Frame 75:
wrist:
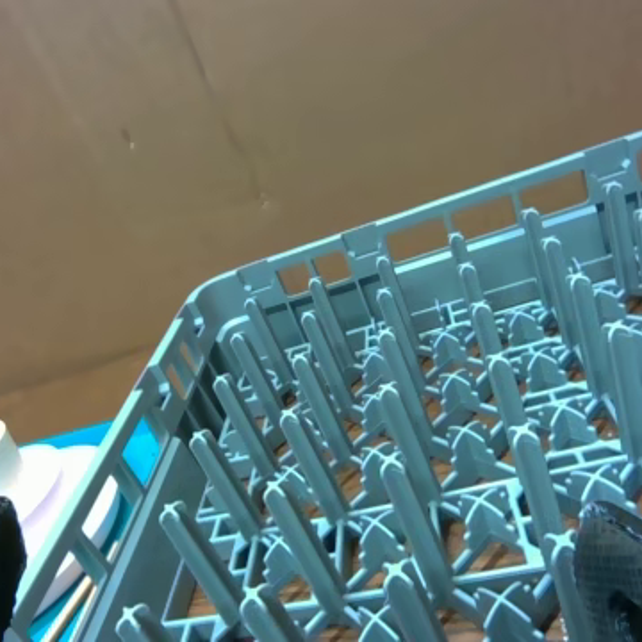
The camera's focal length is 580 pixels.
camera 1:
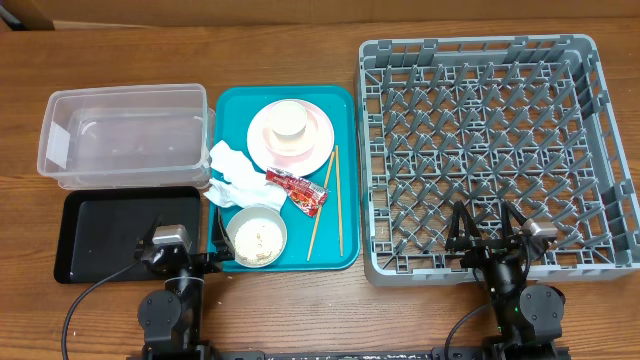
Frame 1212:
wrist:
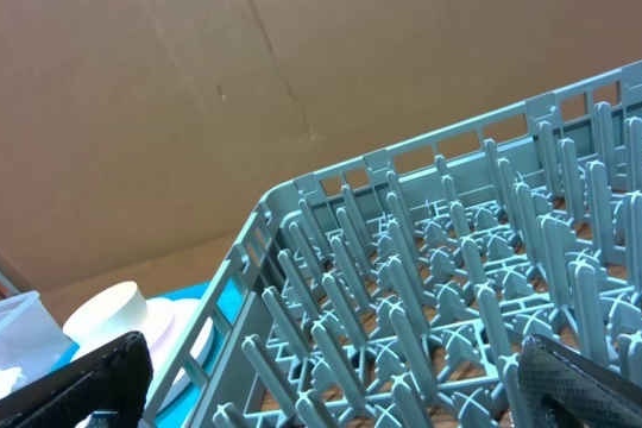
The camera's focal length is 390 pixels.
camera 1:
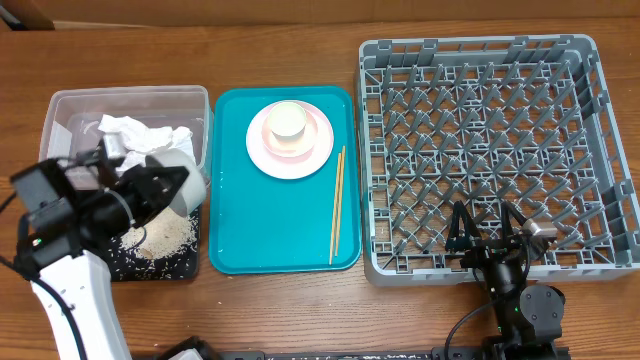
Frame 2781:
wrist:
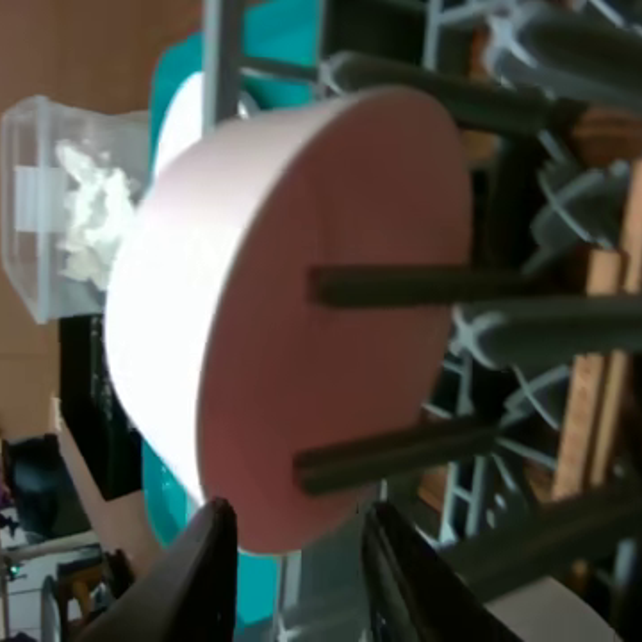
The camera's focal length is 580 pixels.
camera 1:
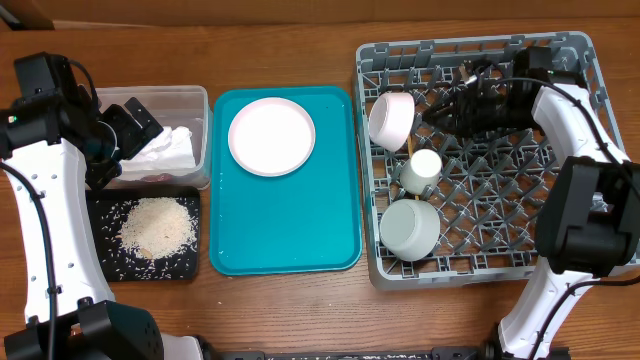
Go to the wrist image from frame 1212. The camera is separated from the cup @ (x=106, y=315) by 376 mm.
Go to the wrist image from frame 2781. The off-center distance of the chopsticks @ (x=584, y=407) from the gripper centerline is 77 mm to the right.
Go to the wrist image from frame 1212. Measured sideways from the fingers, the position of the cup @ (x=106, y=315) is 224 mm to the left.
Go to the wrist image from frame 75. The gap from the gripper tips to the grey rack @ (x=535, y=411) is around 273 mm.
